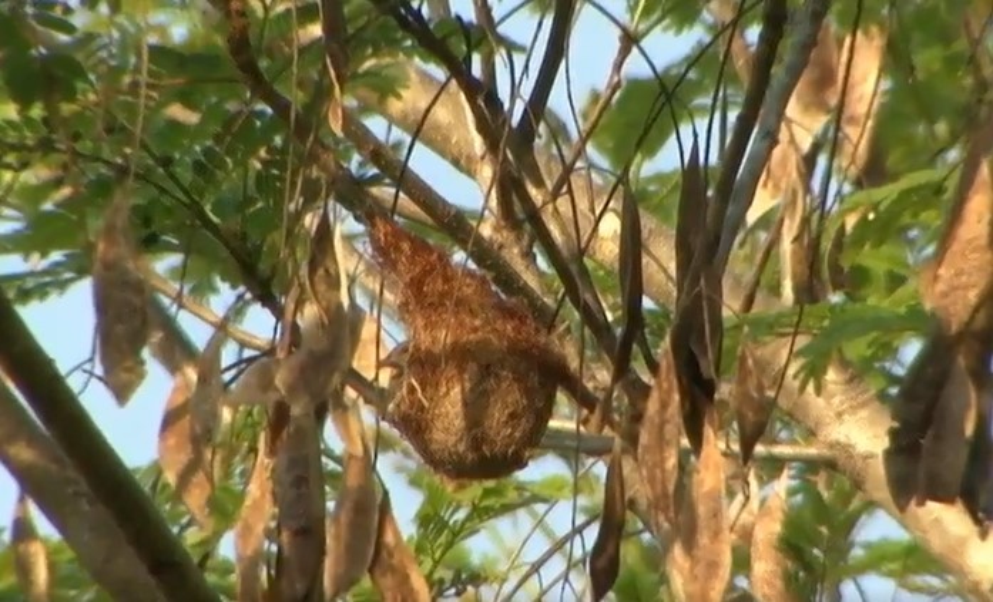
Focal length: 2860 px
Relative to the camera, the tree branch at x=604, y=446 sits at a depth of 1.64 m.
